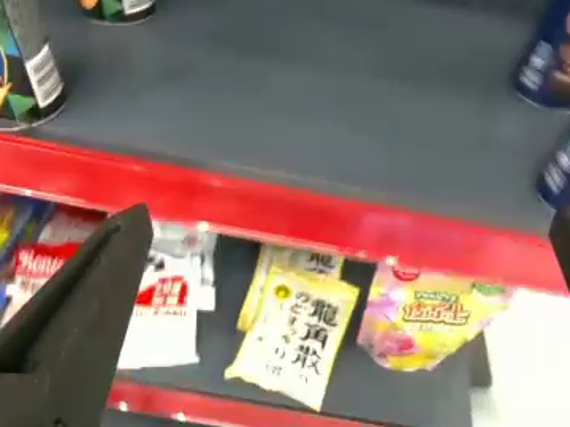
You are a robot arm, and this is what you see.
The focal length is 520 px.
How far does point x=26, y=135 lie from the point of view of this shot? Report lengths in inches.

14.0

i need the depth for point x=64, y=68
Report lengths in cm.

40.6

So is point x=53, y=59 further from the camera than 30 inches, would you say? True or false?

False.

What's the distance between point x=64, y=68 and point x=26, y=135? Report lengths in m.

0.077

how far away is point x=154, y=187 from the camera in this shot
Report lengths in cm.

35.7

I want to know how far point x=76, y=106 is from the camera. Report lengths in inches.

14.8

